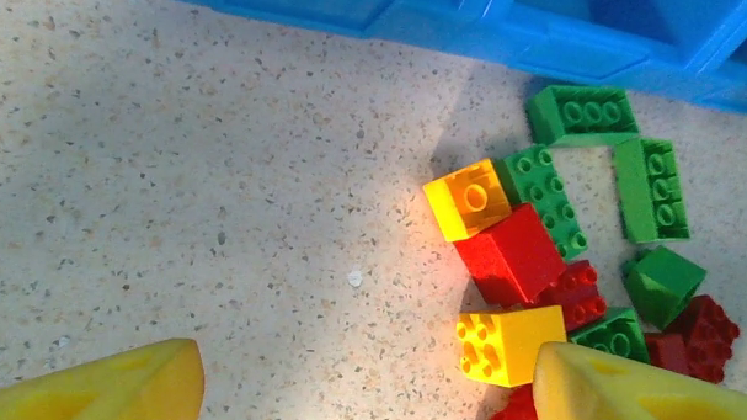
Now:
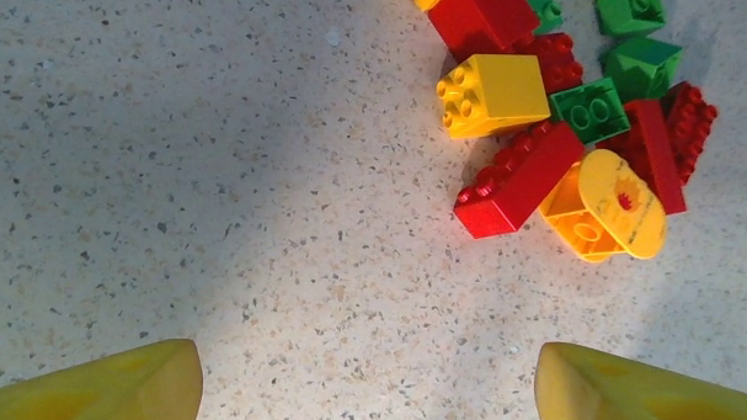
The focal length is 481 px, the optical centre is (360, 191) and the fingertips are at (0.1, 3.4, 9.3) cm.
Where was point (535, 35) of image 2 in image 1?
[560, 273]
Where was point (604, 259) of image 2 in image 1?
out of view
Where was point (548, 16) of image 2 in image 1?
[573, 246]
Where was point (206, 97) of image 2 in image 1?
[222, 361]
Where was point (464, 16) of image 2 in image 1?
[489, 258]
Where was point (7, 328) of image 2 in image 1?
out of view
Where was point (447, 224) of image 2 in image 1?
out of view
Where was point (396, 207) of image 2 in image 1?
out of view
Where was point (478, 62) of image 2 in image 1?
[501, 322]
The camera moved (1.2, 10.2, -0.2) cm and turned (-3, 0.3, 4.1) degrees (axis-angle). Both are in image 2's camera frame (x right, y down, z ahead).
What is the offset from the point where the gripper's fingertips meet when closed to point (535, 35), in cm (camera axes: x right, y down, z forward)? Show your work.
Same point in image 1: (560, 273)
Lens distortion: small
Corrected for the turn = (560, 273) rotated by (3, -0.3, -4.1) degrees = (560, 233)
Shift in y = 233 − 35 = 198 px
Pixels from centre = 233 − 191 = 42 px
Depth = (focal length × move down − pixels from centre × move ahead) / shift = (481 × 10.2 − 42 × (-0.2)) / 198 = (4906.2 − (-8.4)) / 198 = 4914.6 / 198 = 24.8 cm
Right of the camera = (x − centre x) × depth / focal length = (535 − 360) × 24.8 / 481 = 9.0 cm
Down from the camera = (y − centre y) × depth / focal length = (35 − 191) × 24.8 / 481 = -8.0 cm
Offset = (right, down, depth) − fingertips = (9.0, -8.0, 24.8) − (0.1, 3.4, 9.3) = (8.9, -11.4, 15.5) cm
Would the fingertips close on that exact spot? no
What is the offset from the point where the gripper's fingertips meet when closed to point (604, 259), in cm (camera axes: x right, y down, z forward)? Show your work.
Same point in image 1: out of view, so can't triangulate
Depth by eye ≈ 26.2 cm
Right of the camera = (x − centre x) × depth / focal length = (604 − 360) × 26.2 / 481 = 13.3 cm
Down from the camera = (y − centre y) × depth / focal length = (259 − 191) × 26.2 / 481 = 3.7 cm
Offset = (right, down, depth) − fingertips = (13.3, 3.7, 26.2) − (0.1, 3.4, 9.3) = (13.2, 0.3, 16.9) cm
Would the fingertips close on that exact spot? no
